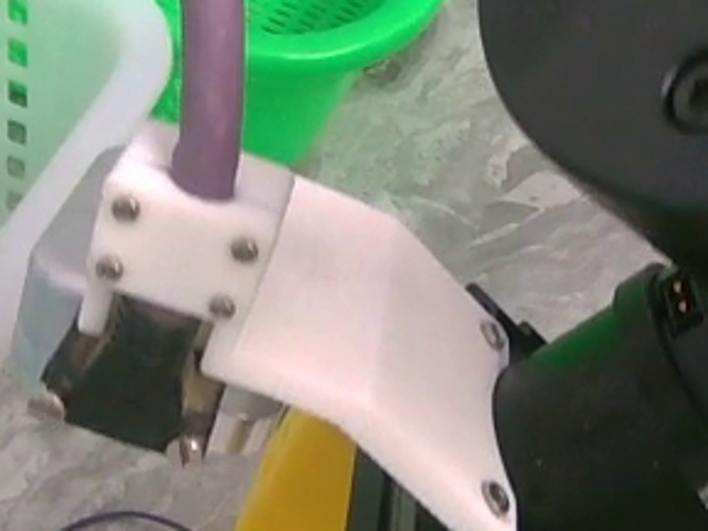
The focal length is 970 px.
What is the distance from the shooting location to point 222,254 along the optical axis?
0.396 feet

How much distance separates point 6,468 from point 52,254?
19.8 cm

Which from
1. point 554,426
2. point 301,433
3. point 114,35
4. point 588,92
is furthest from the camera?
point 114,35

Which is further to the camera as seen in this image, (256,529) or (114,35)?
(114,35)

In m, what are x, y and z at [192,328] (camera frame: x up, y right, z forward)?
(-0.008, -0.020, 0.126)

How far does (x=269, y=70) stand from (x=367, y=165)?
0.116 m

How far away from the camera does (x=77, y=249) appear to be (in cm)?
13.0

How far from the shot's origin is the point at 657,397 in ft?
0.437

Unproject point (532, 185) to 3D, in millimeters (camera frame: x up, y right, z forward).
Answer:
(34, 77, 413)

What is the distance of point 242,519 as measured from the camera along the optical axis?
0.785 feet

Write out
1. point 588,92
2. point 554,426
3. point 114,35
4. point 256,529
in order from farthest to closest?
point 114,35
point 256,529
point 554,426
point 588,92

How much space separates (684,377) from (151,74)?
0.591 feet

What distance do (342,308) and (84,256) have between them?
1.37 inches

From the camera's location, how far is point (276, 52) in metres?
0.290

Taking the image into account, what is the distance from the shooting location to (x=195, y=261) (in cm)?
12.1

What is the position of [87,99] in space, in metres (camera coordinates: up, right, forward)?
(0.048, -0.077, 0.293)

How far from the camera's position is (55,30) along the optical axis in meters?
0.291

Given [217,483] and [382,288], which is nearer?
[382,288]

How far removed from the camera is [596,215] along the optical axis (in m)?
0.408

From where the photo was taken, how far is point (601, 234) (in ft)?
1.320

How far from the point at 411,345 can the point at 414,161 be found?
27.1 centimetres

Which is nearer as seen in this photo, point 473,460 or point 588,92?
point 588,92

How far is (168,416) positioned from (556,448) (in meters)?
0.057
